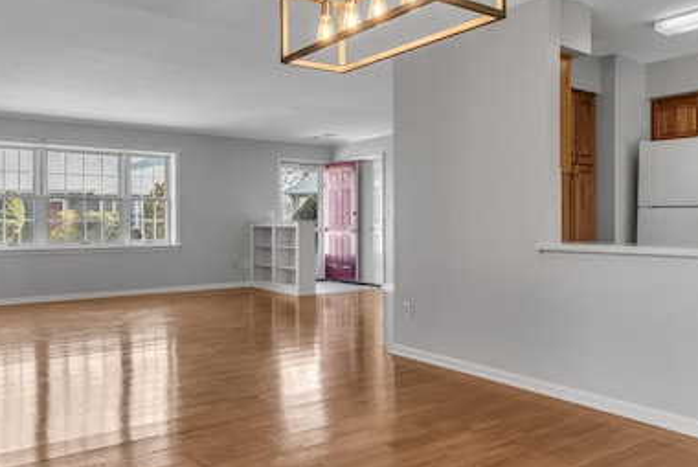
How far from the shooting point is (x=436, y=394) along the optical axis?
12.2ft

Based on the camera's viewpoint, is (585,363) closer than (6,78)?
Yes

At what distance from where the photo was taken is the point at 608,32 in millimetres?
4436

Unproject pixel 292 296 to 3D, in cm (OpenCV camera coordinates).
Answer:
(-76, 89, 875)

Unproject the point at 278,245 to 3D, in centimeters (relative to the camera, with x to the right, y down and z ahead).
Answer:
(-105, 18, 958)

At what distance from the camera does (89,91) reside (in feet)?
22.2

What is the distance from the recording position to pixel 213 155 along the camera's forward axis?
9776 mm

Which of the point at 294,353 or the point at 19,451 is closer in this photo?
the point at 19,451

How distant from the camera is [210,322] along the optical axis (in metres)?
6.58

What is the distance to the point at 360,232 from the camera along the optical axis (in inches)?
414

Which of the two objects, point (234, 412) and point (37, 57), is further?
point (37, 57)

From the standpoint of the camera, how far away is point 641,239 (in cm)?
489

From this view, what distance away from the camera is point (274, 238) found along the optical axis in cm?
954

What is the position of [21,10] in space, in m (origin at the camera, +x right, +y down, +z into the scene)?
(-2.14, -1.47, 4.29)

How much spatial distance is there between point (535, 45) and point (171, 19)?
247 cm

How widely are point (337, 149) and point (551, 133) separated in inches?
299

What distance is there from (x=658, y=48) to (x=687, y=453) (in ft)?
11.2

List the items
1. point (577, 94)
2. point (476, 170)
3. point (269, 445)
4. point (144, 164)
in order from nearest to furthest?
point (269, 445) → point (476, 170) → point (577, 94) → point (144, 164)

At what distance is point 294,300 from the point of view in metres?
8.35

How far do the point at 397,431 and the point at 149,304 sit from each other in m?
5.72

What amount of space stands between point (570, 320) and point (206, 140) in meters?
7.33

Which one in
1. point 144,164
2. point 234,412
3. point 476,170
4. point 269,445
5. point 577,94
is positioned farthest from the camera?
point 144,164

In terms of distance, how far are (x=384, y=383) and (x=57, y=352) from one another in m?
2.84
